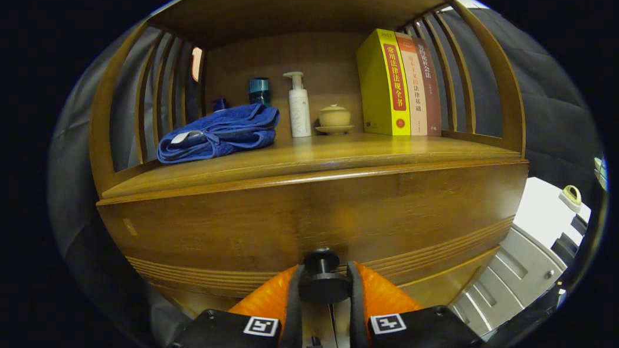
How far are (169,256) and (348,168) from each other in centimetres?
18.7

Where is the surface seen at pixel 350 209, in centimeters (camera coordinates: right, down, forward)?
(2.8, 2.7, 12.8)

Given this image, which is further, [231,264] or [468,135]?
[468,135]

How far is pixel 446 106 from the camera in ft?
0.983

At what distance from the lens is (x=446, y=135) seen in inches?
11.82

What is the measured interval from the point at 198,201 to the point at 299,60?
47.7 cm

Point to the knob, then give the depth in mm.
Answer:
(323, 279), 102 mm

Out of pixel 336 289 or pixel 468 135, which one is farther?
pixel 468 135

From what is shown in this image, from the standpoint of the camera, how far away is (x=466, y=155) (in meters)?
0.133

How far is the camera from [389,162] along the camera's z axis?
0.131 meters

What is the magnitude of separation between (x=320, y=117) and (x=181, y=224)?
1.192 ft

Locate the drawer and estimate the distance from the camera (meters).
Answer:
(308, 217), 0.128 meters

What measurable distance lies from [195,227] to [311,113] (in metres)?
0.413

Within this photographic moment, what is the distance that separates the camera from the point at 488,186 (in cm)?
13.4

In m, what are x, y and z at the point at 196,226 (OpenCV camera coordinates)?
(-0.089, 0.044, 0.127)

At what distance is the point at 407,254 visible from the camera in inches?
5.50

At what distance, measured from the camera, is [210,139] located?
22.2 cm

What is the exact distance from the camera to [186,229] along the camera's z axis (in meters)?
0.127
